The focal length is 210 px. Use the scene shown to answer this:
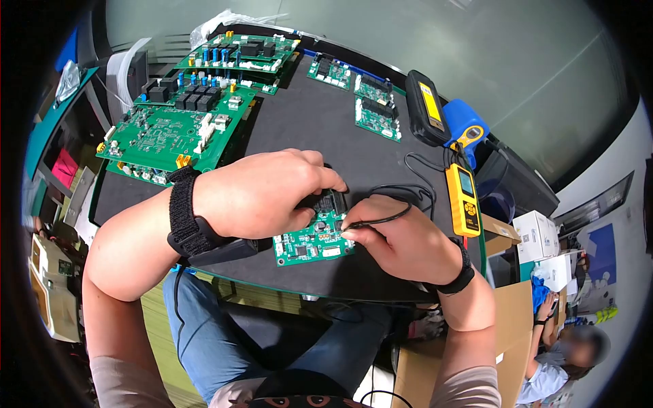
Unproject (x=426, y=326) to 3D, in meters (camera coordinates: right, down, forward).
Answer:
(0.306, 0.431, 0.618)

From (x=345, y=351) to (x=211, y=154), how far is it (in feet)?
1.836

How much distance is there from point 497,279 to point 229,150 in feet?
4.061

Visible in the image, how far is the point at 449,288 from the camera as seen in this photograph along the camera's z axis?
0.200 metres

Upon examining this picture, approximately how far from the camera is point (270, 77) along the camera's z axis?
0.965 feet

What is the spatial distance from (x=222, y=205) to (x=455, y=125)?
471 mm

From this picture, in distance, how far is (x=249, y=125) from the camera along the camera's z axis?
26.0 cm

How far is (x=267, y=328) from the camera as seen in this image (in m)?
0.519

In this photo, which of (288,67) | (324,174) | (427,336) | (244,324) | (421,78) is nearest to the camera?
(324,174)

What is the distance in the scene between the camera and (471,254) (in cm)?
36.0

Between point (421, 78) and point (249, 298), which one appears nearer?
point (421, 78)

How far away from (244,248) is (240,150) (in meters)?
0.141

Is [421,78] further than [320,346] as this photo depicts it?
No

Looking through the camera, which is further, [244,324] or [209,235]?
[244,324]

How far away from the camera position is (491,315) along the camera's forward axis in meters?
0.232

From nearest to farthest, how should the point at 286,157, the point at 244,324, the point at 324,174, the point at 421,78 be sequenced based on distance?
the point at 286,157
the point at 324,174
the point at 421,78
the point at 244,324

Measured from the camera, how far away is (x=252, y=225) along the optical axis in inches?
5.46

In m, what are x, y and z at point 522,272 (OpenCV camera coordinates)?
(0.780, 0.284, 0.609)

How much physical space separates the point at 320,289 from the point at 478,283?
20.1 centimetres

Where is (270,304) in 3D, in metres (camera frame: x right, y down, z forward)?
(-0.359, 0.492, 0.931)

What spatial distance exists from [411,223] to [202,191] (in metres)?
0.174

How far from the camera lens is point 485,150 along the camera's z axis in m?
1.078

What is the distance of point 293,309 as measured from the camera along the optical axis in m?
0.946
